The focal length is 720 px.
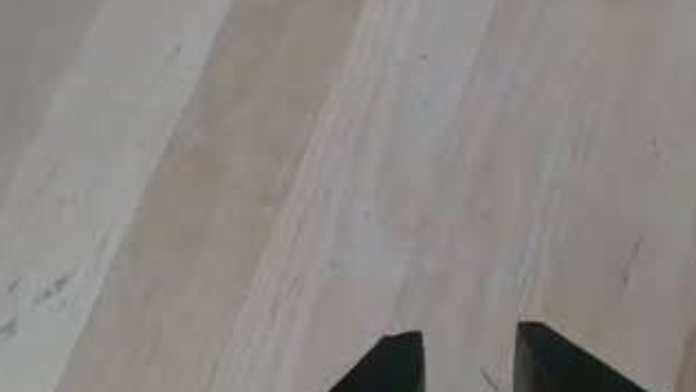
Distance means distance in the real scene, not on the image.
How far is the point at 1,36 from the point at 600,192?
0.226m

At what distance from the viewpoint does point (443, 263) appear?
0.769 ft

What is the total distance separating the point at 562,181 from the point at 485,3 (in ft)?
0.244

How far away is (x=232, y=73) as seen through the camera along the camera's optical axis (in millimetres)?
263

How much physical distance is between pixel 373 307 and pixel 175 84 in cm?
10.9

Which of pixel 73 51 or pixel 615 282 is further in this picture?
pixel 73 51

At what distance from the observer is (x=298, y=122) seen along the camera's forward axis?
25.5 centimetres

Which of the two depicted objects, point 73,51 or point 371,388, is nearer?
point 371,388

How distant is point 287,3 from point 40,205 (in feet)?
0.373

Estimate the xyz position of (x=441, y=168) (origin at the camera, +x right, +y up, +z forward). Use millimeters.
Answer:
(33, 9, 245)

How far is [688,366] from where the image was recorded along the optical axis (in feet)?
0.711

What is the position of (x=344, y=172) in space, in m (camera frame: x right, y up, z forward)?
(-0.001, 0.008, 0.247)

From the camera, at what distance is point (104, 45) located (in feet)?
0.890

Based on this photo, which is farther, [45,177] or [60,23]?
[60,23]

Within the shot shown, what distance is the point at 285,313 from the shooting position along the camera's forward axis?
23.3 centimetres

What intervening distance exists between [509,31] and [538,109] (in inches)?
1.27

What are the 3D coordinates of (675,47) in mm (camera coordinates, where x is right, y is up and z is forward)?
(119, 54, 253)

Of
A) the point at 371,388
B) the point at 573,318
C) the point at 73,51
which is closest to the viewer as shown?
the point at 371,388

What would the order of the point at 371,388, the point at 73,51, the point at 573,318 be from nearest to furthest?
the point at 371,388, the point at 573,318, the point at 73,51

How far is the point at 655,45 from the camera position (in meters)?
0.254

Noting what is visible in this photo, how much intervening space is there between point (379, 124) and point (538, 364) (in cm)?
17.1

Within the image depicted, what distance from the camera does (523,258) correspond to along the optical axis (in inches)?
9.16

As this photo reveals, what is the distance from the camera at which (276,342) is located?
0.230 metres
